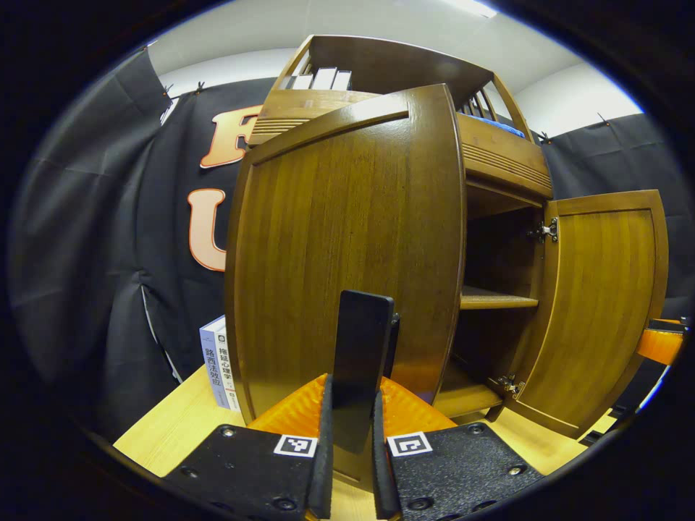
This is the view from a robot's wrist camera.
distance from the shoe cabinet at column 503, row 167 to point column 219, row 217, in centimeters? Tell me briefly.
About 80.2 cm, straight-line.

How far back from the lens is the shoe cabinet at column 503, row 167, in centimeters? Tell me briefly.
I'd say 30.4 cm.

From this vantage point, how far off is point column 218, row 145, in centimeters? Tell me briefly.
66.2 cm from the camera.

I need the actual distance from point column 286, row 108 to point column 396, row 191, not the on-screen one. Give it in centimeters. Tell me briefly.
About 29.2 cm, straight-line.

In terms of depth, which comes first from the camera: point column 392, row 125 or point column 286, row 108? Tell me briefly.
Pretty sure it's point column 392, row 125.

